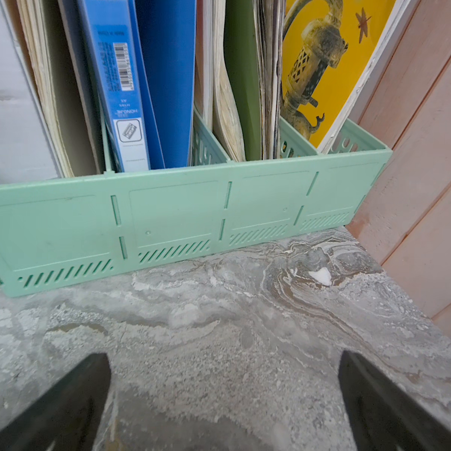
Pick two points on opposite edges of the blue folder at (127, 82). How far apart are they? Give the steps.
Physical span ≈ 2.6 cm
Opposite edges: (100, 88), (146, 79)
Span in pixels = √((146 − 100)² + (88 − 79)²) = 47 px
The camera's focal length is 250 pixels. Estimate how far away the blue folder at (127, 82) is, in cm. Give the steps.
Distance = focal length × physical span / span in pixels = 250 × 2.6 / 47 = 13.8 cm
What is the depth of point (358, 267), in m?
0.27
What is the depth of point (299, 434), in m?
0.16
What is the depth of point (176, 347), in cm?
18.4
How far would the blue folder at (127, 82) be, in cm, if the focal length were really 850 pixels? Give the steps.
Distance = focal length × physical span / span in pixels = 850 × 2.6 / 47 = 47.0 cm
